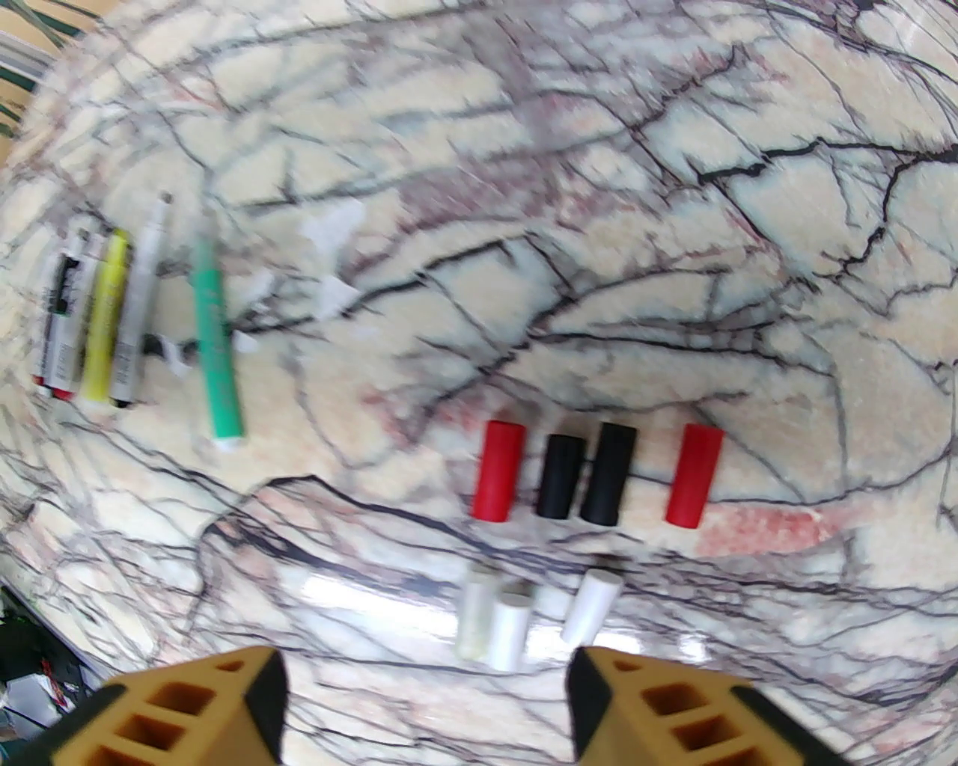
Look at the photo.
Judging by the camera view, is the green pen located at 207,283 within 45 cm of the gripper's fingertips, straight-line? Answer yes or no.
yes
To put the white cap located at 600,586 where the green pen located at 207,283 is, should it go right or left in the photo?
left
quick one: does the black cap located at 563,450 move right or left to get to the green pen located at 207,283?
left
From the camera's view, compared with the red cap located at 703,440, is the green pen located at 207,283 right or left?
left
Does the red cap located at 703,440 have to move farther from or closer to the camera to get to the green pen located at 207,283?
farther
